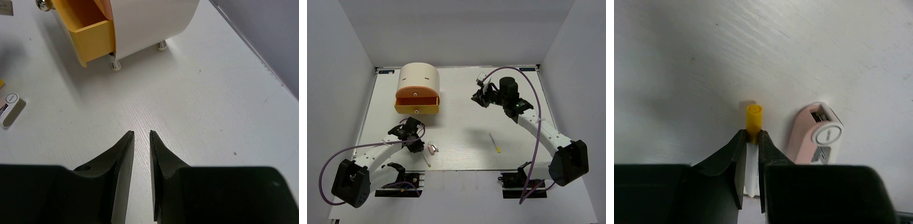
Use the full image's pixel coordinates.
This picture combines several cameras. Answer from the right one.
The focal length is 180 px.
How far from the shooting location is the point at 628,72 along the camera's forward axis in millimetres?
112

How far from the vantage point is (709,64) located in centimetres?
11.9

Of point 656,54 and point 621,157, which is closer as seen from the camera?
point 656,54

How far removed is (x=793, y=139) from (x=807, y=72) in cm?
6.3

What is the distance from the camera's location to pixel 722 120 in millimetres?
150

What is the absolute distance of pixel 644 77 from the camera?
116 mm

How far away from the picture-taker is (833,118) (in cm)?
13.9

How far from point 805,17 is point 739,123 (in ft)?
0.302

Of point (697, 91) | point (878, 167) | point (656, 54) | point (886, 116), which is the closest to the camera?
point (656, 54)

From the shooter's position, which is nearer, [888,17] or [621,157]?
[888,17]

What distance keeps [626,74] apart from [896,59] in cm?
19.5

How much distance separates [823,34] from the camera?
0.121 metres

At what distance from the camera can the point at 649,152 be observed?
15.6cm

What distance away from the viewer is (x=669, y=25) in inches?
3.98

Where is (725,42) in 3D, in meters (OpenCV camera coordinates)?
(-0.021, -0.044, 0.112)

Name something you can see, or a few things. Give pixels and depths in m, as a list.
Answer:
- stick [754,116]: 0.133 m

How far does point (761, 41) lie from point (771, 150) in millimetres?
68

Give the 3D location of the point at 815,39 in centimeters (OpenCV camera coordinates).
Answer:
(3.7, -5.0, 12.2)
